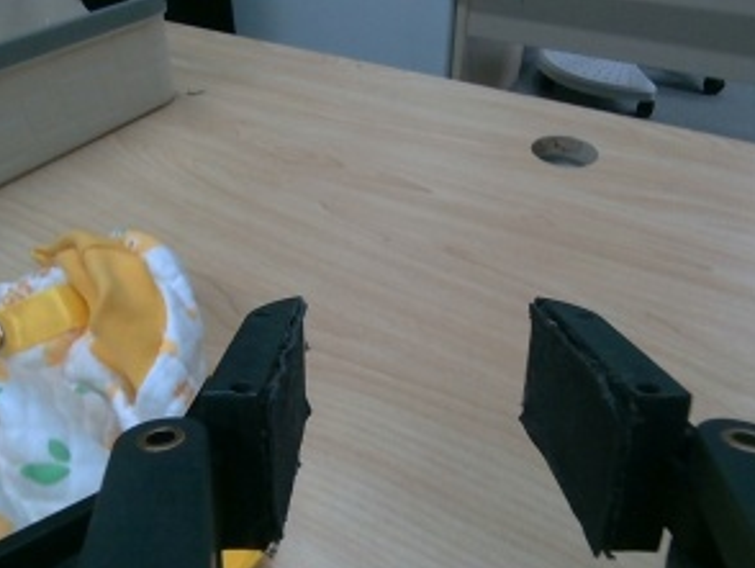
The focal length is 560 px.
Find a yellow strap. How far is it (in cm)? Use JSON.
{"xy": [50, 312], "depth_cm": 21.6}
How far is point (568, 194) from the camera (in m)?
0.38
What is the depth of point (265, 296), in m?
0.31
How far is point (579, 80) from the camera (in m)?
1.75
